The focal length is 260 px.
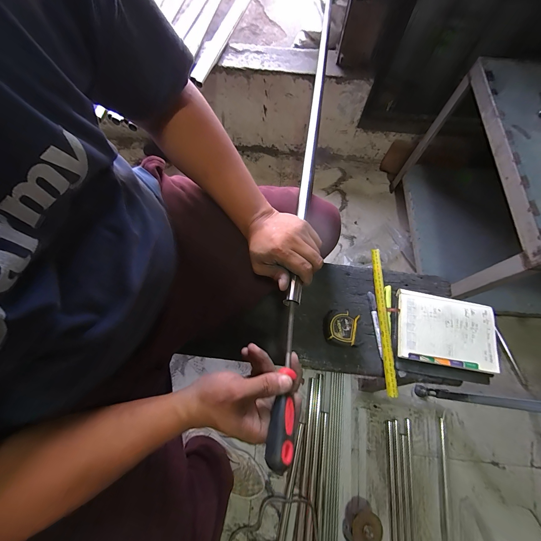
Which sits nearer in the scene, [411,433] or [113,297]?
[113,297]

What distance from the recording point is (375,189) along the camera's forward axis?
3.948 feet

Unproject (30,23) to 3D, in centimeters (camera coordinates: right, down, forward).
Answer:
(-15.3, -15.8, 16.8)

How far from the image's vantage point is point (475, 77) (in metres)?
0.719

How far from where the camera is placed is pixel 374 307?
0.605m

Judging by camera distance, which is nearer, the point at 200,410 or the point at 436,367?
the point at 200,410

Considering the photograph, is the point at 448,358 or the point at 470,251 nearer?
the point at 448,358

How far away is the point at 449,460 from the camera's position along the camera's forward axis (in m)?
0.831

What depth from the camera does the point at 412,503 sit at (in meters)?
0.793

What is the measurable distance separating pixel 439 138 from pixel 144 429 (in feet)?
4.709

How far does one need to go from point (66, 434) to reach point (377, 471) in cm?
89.9

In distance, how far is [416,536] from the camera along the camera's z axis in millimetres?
764

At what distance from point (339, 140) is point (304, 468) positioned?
4.145 feet

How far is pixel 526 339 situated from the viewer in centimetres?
94.6

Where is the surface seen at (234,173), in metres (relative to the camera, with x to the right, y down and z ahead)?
(-0.055, -0.148, 0.400)

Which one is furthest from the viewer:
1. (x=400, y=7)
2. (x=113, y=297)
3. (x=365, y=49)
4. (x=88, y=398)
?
(x=365, y=49)

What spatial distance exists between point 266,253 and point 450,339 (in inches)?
18.13

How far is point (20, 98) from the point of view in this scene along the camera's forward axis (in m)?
0.174

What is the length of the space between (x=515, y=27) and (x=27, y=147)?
126.7 centimetres

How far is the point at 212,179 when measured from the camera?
403 millimetres

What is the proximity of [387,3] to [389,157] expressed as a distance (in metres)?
0.528

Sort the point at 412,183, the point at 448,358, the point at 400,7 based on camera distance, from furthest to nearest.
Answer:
the point at 412,183 → the point at 400,7 → the point at 448,358

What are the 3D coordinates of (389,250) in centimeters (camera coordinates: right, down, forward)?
(49.0, -8.1, 107.9)
